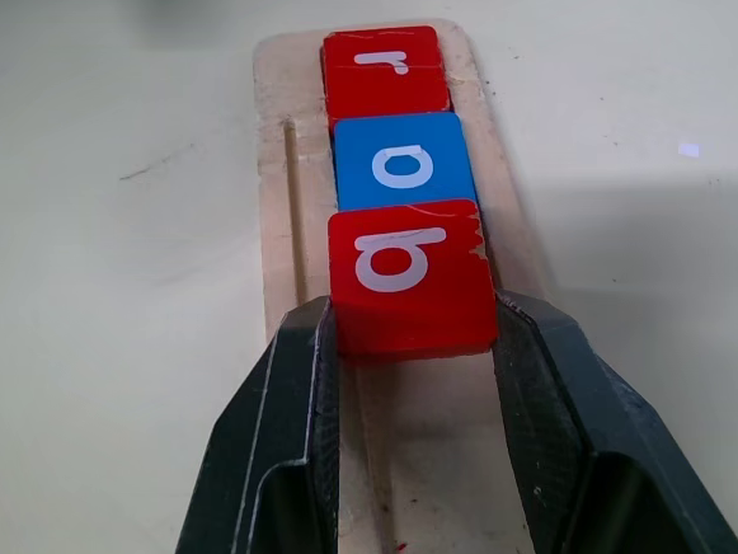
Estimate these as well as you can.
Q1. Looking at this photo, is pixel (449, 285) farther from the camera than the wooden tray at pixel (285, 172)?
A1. no

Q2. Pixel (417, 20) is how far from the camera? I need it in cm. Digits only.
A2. 15.3

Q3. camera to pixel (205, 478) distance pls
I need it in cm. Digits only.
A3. 5.8

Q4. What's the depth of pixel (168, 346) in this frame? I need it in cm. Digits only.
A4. 11.1

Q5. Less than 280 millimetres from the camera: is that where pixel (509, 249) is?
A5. yes

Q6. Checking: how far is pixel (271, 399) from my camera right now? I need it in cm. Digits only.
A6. 6.6

